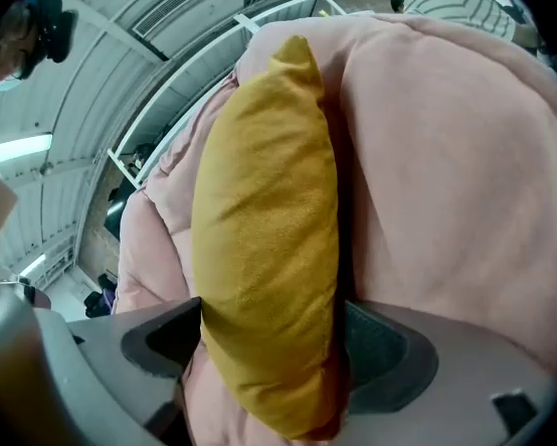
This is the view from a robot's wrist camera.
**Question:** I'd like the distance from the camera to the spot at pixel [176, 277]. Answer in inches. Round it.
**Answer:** 12in

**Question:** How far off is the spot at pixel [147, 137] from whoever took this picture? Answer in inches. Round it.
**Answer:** 53in

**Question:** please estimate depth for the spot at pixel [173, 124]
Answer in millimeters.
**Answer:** 1555mm

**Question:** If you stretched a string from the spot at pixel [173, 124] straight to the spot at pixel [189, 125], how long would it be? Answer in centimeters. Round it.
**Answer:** 206cm

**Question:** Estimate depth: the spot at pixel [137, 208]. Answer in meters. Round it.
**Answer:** 0.33m

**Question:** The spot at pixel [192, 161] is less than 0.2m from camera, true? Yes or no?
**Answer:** no

